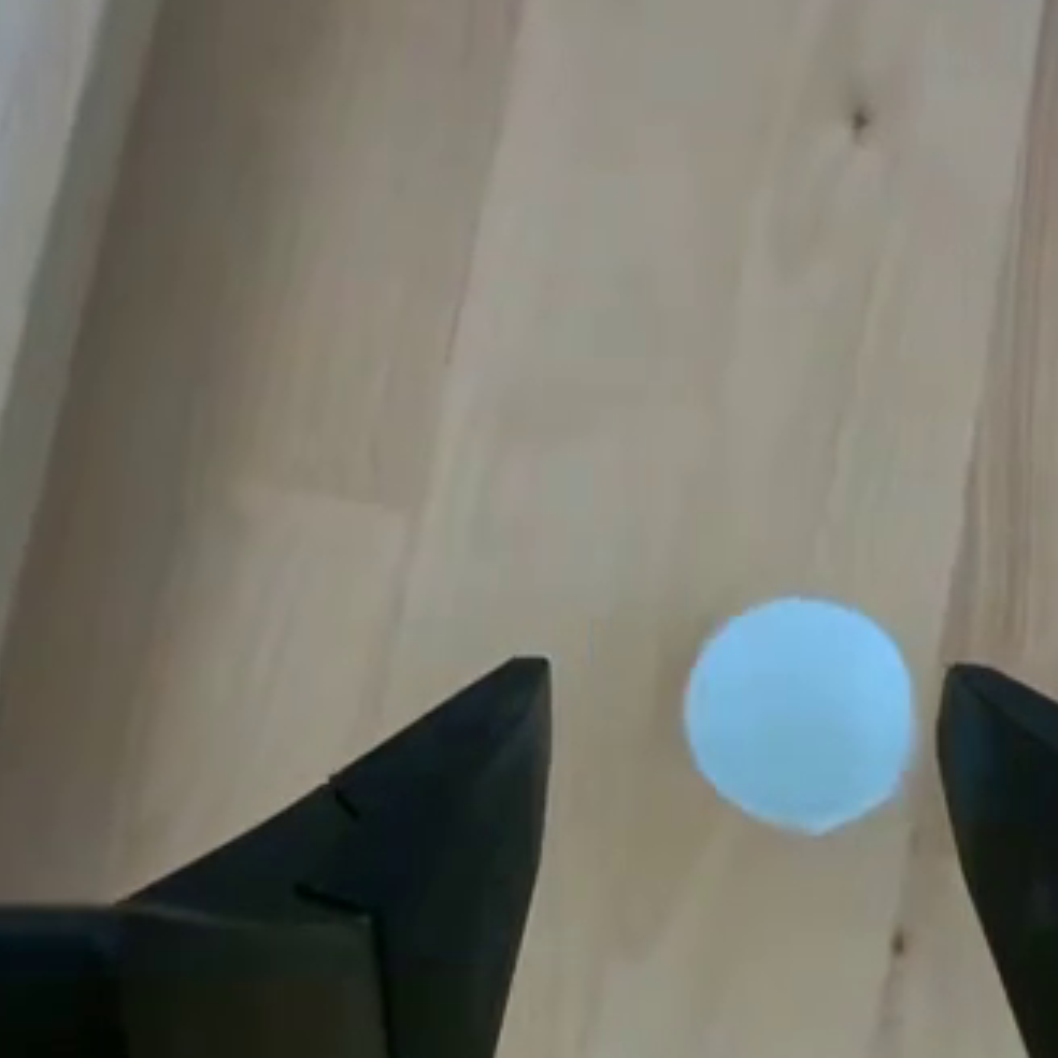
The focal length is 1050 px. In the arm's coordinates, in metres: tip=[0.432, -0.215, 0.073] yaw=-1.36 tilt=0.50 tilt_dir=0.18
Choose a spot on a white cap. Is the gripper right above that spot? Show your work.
White cap: pixel (798, 682)
Going straight down, the gripper lands at: (740, 715)
Gap right in the picture ≈ 0.007 m
Gap up in the picture ≈ 0.004 m
Picture right, in the arm's axes = (cos(yaw), sin(yaw)) = (cos(-1.36), sin(-1.36)) = (0.209, -0.978)
Picture up, in the arm's axes = (-sin(yaw), cos(yaw)) = (0.978, 0.209)
Move = gap right · picture right + gap up · picture up = 0.007 · (0.209, -0.978) + 0.004 · (0.978, 0.209) = (0.005, -0.006) m
Target = tip + move = (0.432, -0.215) + (0.005, -0.006) = (0.437, -0.221) m
Distance to move = √(0.005² + (-0.006)²) = 0.008 m
Lined up (within 0.02 m)? 0.008 < 0.02, so yes
